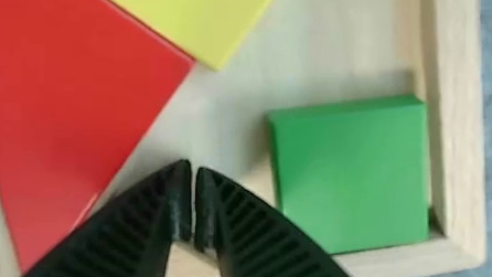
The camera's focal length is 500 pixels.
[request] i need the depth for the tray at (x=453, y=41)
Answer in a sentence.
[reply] I'd say 11.0 centimeters.
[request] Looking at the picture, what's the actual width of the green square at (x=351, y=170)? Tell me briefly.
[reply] Best guess: 3.6 centimeters.
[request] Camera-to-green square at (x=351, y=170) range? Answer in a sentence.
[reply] I'd say 11.4 centimeters.
